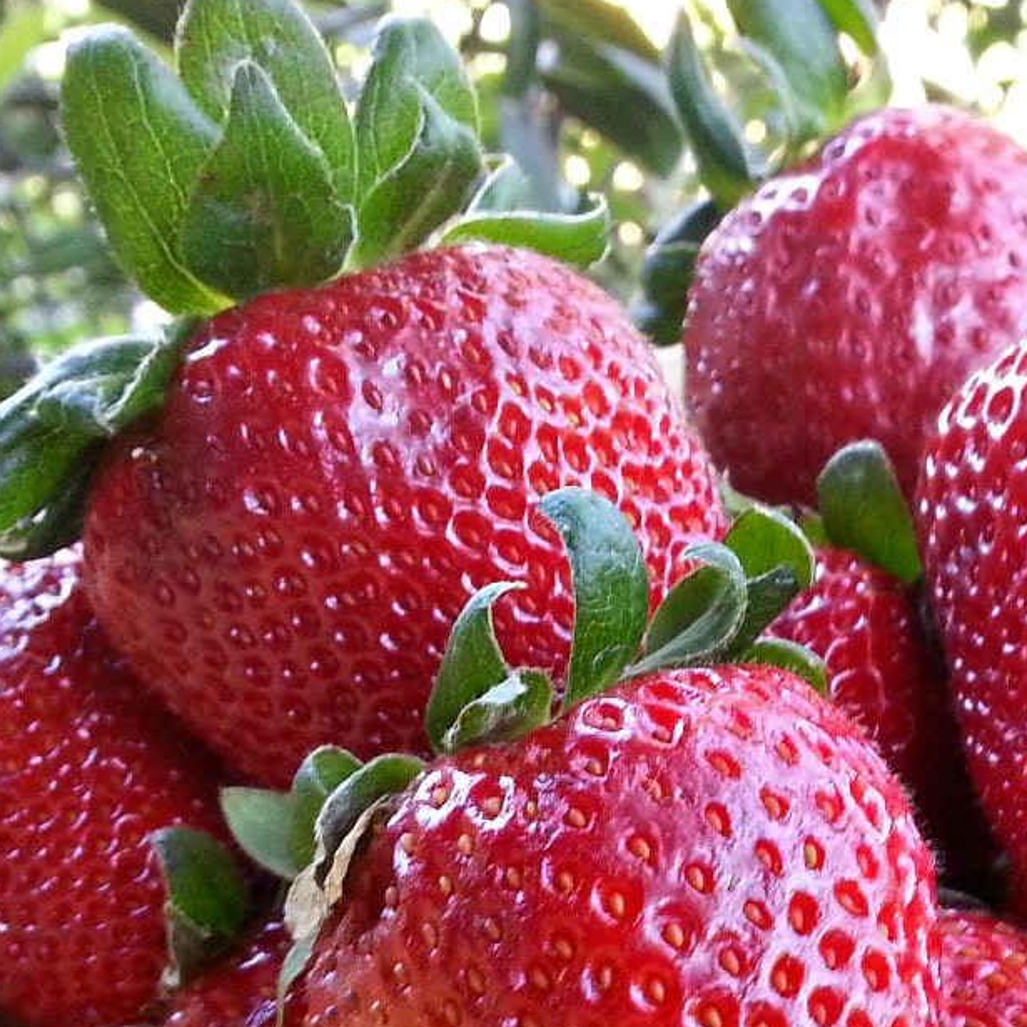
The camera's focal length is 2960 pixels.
Q: What's the physical length of the green leaf at (139, 157)? Spell it out.
A: twenty-one millimetres
Q: open gripper how much for the green leaf at (139, 157)? Spell it out.
A: ten millimetres
Q: What's the depth of the strawberry at (645, 989) in this frame? Spell it out.
A: one hundred eighty-six millimetres
Q: What distance separates the strawberry at (645, 989) from the strawberry calyx at (231, 217)? Spell it out.
A: sixty-eight millimetres
